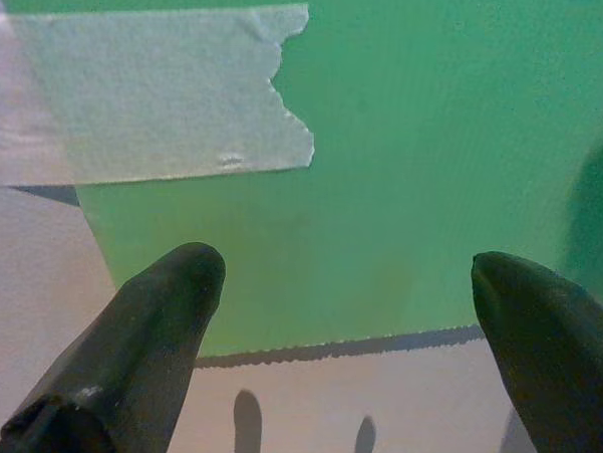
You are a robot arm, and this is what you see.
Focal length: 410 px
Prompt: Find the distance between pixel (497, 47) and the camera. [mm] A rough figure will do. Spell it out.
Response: One hundred twenty-seven millimetres

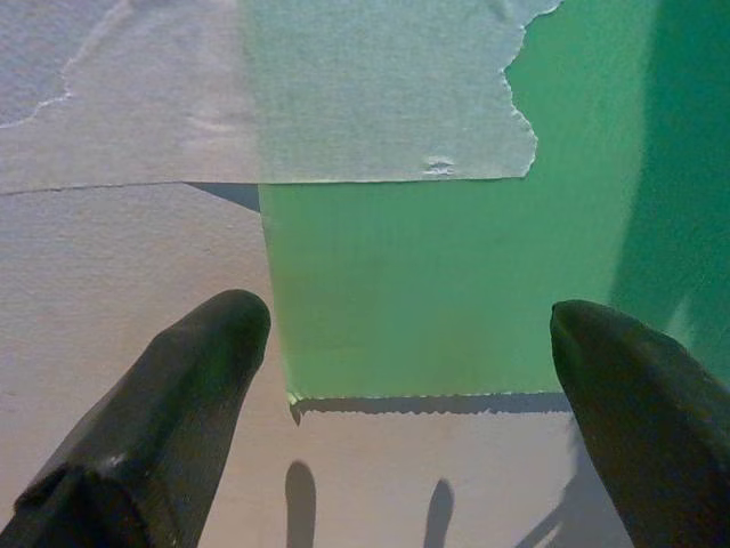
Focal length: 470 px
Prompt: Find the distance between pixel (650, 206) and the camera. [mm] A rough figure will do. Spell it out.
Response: One hundred thirty-four millimetres

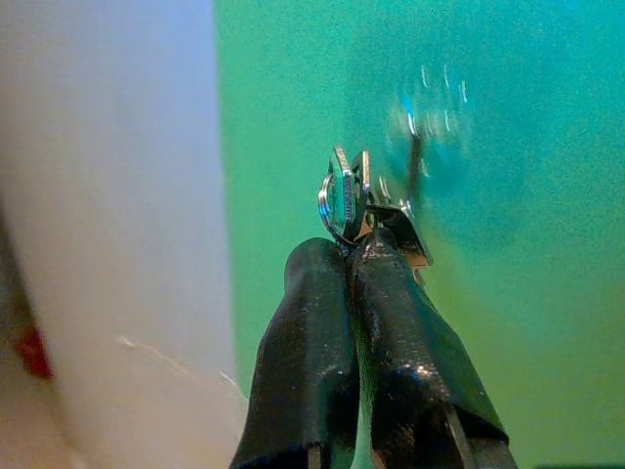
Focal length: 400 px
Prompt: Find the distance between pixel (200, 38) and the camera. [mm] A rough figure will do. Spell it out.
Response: One hundred sixty-five millimetres

